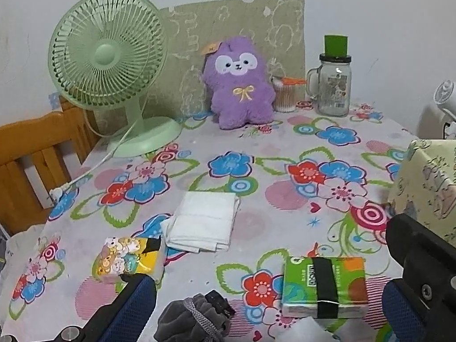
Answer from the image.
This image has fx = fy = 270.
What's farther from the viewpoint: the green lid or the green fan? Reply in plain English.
The farther one is the green lid.
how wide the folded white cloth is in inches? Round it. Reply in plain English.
Looks like 3 in.
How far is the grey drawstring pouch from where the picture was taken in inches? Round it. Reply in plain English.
About 7 in.
